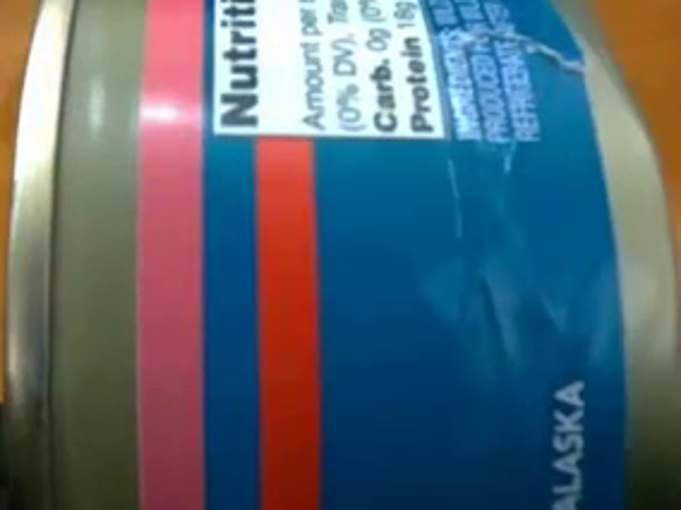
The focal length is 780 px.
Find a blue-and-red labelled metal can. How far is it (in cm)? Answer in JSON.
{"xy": [346, 377], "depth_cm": 5.1}
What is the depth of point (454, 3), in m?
0.063
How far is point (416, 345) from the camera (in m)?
0.052
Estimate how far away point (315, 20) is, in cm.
6.0
